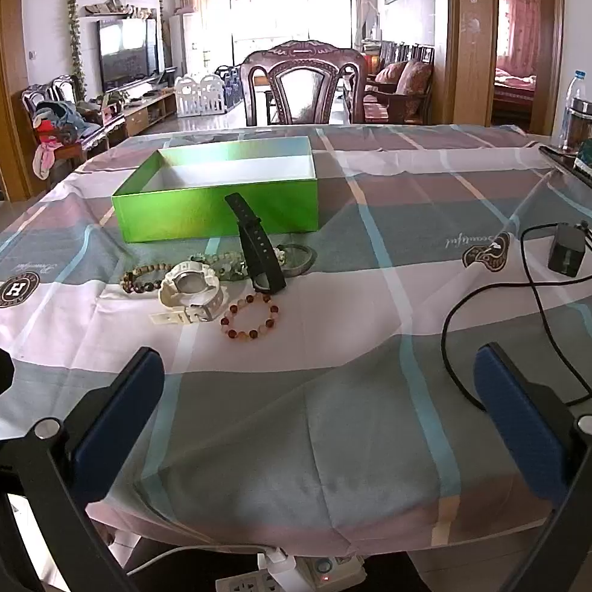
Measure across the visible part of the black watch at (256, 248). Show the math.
True size ≈ 11.2 cm
Edge pixels: (236, 192), (273, 294)
Apparent size = √((273 - 236)² + (294 - 192)²) = 109 px
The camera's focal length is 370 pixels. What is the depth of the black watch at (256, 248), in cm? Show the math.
Distance from the camera = focal length · true size / apparent size = 370 · 11.2 / 109 = 38.0 cm
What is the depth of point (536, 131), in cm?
300.3
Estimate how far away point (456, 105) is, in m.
2.270
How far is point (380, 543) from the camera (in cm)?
17.7
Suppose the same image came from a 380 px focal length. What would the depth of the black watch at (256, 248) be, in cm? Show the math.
Distance from the camera = focal length · true size / apparent size = 380 · 11.2 / 109 = 39.0 cm
